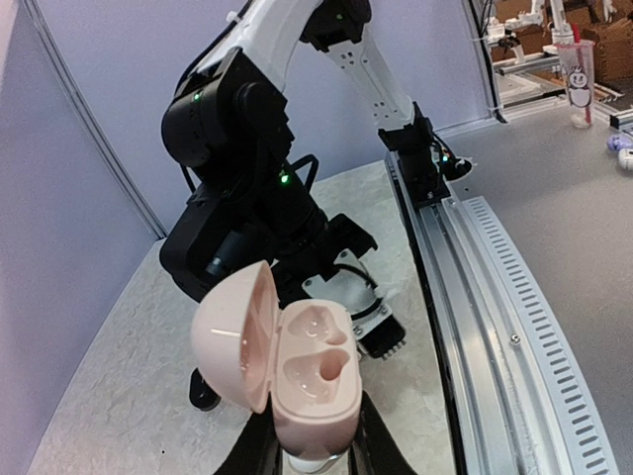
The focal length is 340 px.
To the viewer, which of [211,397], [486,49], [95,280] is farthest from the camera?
[95,280]

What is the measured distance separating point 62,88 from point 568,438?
1.22 m

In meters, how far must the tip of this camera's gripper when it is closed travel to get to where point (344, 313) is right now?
0.03

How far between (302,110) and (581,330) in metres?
0.71

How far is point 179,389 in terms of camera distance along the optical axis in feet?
1.40

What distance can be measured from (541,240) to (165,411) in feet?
1.85

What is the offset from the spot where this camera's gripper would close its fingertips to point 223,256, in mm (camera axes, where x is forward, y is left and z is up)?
(120, 59, 37)

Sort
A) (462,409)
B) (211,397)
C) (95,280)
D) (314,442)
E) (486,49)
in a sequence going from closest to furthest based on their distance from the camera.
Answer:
1. (314,442)
2. (462,409)
3. (211,397)
4. (486,49)
5. (95,280)

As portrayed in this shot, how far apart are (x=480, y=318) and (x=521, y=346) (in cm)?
6.2

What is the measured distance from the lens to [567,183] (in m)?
0.43

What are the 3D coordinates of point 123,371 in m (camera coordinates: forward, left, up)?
(0.503, 0.342, -0.250)

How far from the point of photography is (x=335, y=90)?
0.73 m

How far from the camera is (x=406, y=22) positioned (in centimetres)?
62.9

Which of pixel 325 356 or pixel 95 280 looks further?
pixel 95 280

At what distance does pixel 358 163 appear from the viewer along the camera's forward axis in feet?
2.74

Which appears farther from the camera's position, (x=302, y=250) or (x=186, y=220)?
(x=302, y=250)

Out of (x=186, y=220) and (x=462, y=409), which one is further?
(x=462, y=409)

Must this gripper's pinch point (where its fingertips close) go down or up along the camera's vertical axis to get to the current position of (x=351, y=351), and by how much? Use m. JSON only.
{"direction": "up", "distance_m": 0.023}

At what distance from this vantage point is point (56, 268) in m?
0.61

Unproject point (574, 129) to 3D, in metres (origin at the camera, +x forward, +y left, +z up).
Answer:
(0.543, -0.551, 0.218)

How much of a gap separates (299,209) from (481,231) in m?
0.31

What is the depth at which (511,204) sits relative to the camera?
1.510 feet

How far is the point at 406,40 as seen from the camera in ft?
2.14

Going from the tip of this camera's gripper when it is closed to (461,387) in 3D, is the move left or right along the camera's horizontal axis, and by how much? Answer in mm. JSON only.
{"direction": "right", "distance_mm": 143}

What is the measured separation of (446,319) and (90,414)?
1.928 feet

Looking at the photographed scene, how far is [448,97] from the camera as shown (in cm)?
71.7

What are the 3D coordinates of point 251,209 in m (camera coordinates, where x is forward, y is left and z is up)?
(0.239, 0.045, 0.017)
